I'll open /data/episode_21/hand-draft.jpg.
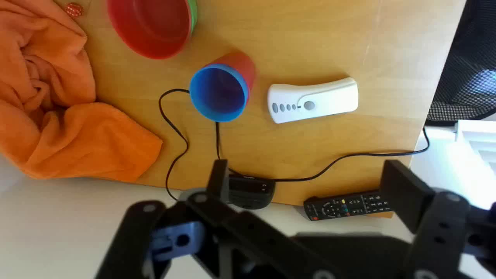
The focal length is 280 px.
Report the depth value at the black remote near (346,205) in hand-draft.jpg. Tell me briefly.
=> I'd estimate 51.4 cm.
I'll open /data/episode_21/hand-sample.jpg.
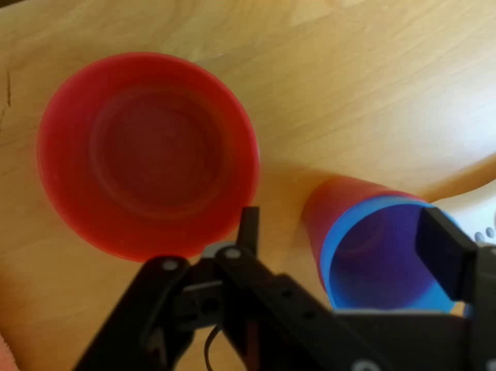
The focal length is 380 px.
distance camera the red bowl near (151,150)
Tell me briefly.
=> Roughly 26.0 cm.
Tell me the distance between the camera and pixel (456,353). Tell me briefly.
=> The camera is 8.0 cm from pixel (456,353).
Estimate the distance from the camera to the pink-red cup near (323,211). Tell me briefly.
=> The camera is 22.8 cm from the pink-red cup near (323,211).
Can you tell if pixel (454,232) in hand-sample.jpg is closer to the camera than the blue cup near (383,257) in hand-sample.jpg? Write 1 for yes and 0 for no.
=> 1
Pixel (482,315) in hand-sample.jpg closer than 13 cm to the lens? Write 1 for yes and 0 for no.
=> 1
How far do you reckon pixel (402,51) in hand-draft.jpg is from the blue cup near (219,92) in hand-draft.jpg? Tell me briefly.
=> Somewhere around 25.8 cm.
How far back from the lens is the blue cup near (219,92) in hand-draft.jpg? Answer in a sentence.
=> The blue cup near (219,92) in hand-draft.jpg sits about 42.7 cm away.
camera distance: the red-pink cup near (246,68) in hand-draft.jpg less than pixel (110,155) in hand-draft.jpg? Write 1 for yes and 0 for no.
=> 1
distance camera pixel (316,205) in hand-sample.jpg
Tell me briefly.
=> It's roughly 25.9 cm from the lens.
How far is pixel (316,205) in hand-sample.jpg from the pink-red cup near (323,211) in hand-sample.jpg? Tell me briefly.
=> The distance is about 3.2 cm.
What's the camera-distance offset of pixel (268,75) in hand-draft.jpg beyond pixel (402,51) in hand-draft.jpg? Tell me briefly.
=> About 6.0 cm.
